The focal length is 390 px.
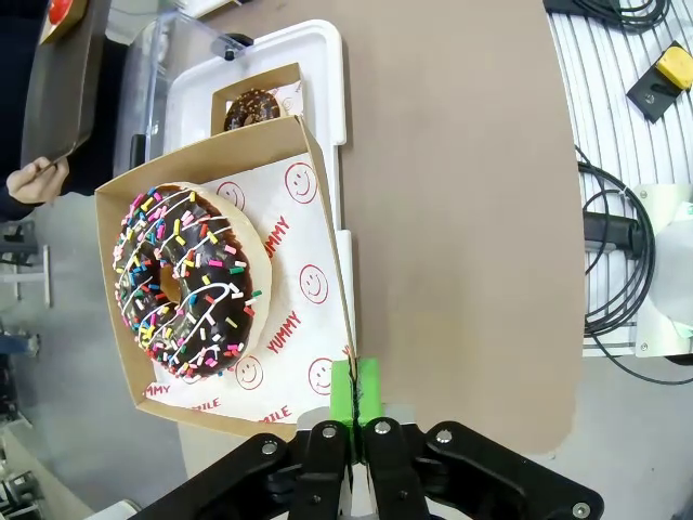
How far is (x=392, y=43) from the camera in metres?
0.423

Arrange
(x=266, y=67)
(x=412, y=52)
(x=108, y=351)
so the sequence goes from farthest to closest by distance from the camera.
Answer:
(x=108, y=351), (x=266, y=67), (x=412, y=52)

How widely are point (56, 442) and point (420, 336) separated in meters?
3.932

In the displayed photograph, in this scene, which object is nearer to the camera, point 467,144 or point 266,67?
point 467,144

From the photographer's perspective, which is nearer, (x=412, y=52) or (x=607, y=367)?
(x=412, y=52)

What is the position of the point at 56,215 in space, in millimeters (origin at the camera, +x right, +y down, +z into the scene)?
(-2206, -383, 2393)

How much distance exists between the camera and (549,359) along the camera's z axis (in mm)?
371

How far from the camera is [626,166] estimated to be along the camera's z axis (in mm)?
442

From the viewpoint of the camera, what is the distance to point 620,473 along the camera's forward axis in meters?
1.034

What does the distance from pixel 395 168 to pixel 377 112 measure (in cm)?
7.3

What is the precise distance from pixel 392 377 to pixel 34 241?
3.463 m

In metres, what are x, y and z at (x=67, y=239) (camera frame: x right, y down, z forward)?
(-2.005, -0.182, 2.315)

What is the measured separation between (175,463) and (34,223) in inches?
93.52

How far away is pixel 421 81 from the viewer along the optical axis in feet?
1.355

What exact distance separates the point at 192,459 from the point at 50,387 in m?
1.902

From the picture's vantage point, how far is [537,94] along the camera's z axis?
0.363 meters

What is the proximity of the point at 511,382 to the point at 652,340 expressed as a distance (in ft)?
0.814

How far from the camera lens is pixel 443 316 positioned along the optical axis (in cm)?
41.6

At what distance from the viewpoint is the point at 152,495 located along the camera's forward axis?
6.759 ft

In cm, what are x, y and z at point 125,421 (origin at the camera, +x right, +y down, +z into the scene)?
(-142.8, 100.9, 210.7)

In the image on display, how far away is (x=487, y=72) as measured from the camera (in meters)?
0.383

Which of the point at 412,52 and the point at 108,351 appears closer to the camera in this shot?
the point at 412,52

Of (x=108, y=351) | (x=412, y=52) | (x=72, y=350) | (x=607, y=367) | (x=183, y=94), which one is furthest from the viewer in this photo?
(x=72, y=350)
